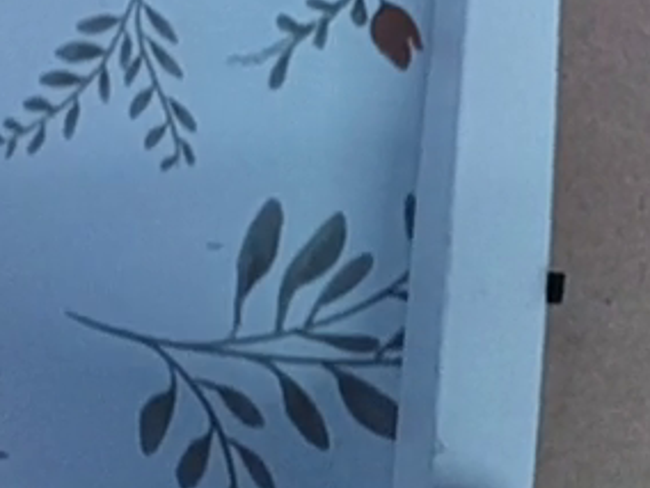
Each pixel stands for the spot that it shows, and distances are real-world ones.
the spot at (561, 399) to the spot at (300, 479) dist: 4 centimeters.
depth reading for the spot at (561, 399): 11 centimeters.
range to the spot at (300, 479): 11 centimeters.
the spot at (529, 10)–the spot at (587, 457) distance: 7 centimeters.
